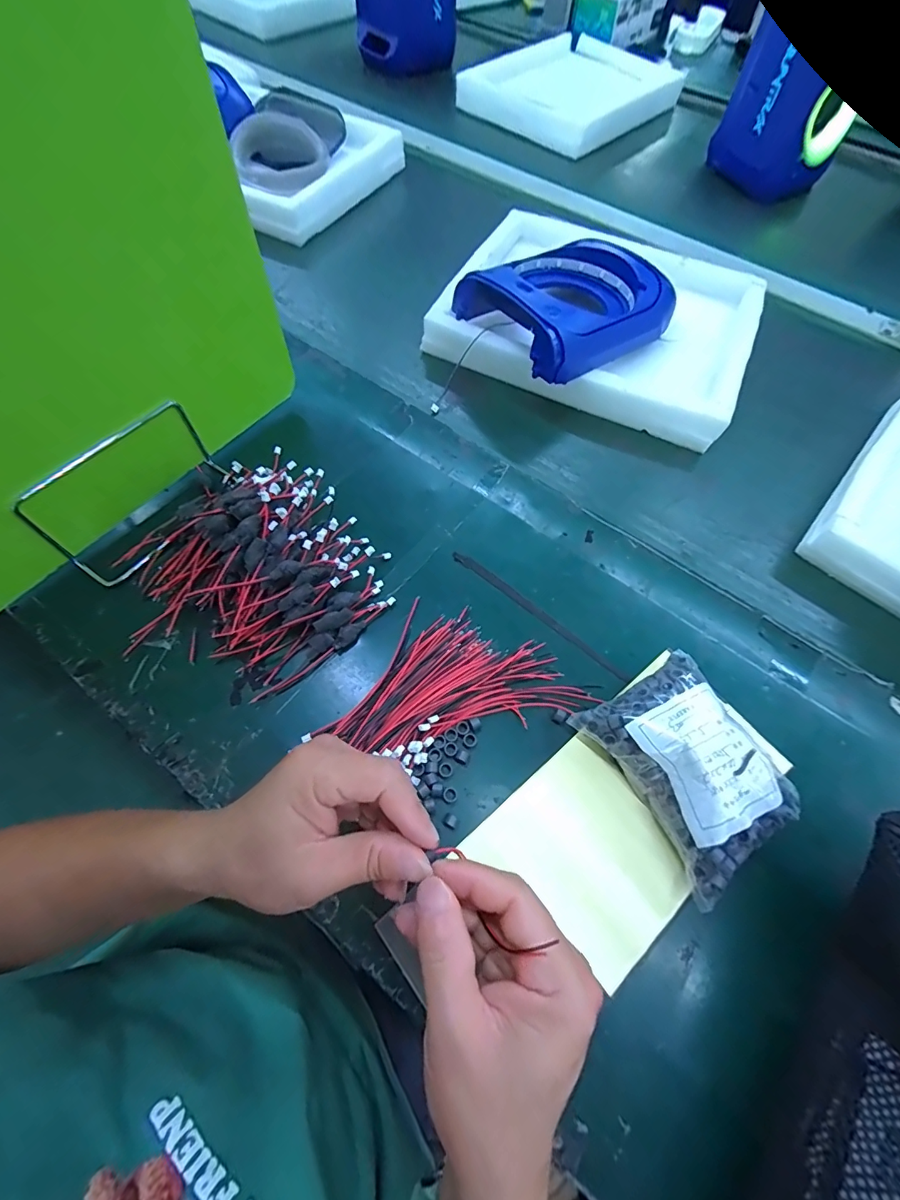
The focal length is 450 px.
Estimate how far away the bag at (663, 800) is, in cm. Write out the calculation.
Edge pixels: (572, 716), (710, 911)
Physical size ≈ 16.8 cm
Apparent size = √((710 - 572)² + (911 - 716)²) = 239 px
Distance = focal length × physical size / apparent size = 450 × 16.8 / 239 = 31.6 cm
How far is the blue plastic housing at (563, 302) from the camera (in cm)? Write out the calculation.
Edge pixels: (458, 321), (651, 263)
Physical size ≈ 23.1 cm
Apparent size = √((651 - 458)² + (321 - 263)²) = 202 px
Distance = focal length × physical size / apparent size = 450 × 23.1 / 202 = 51.5 cm
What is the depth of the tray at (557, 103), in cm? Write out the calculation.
Edge pixels: (456, 105), (685, 73)
Physical size ≈ 43.1 cm
Apparent size = √((685 - 456)² + (105 - 73)²) = 231 px
Distance = focal length × physical size / apparent size = 450 × 43.1 / 231 = 84.0 cm
